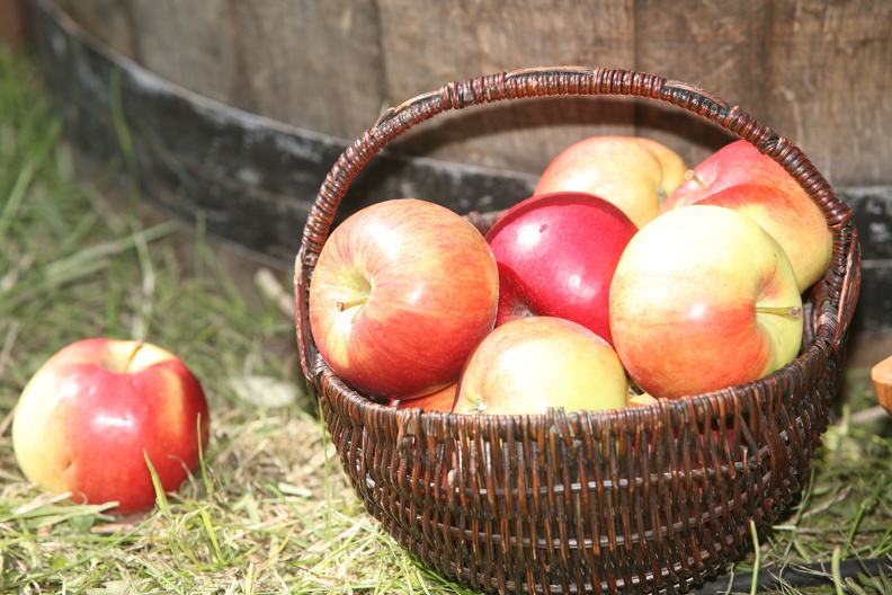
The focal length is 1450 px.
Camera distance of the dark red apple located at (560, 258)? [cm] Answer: ~61.5 centimetres
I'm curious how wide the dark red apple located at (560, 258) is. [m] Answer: ~0.070 metres
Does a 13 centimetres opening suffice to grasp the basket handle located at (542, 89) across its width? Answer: no
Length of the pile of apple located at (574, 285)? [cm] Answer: ~21.2 centimetres
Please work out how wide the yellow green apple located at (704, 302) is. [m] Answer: ~0.075 metres
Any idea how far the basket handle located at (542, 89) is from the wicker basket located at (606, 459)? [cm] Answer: ~15.3 centimetres
